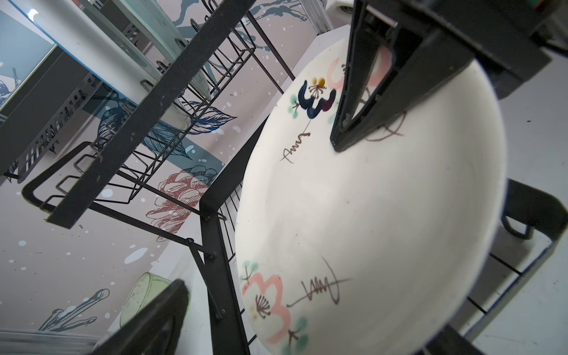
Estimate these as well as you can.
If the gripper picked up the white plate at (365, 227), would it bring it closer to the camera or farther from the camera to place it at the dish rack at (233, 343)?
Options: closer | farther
farther
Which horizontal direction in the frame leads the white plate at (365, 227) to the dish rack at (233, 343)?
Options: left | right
left
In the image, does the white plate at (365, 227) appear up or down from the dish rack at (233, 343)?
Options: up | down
up
